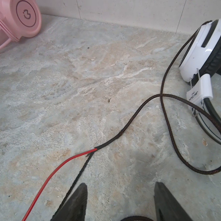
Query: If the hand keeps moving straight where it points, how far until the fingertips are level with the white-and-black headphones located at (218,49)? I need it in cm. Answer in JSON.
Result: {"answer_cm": 14.1}
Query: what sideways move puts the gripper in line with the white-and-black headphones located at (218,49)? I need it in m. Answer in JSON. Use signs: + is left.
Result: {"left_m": -0.145}
